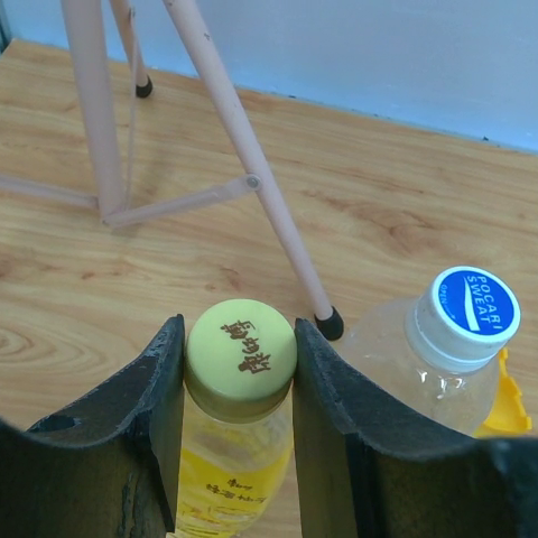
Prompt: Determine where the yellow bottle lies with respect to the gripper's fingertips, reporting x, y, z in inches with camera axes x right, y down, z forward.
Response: (0.0, 0.0, -1.0)

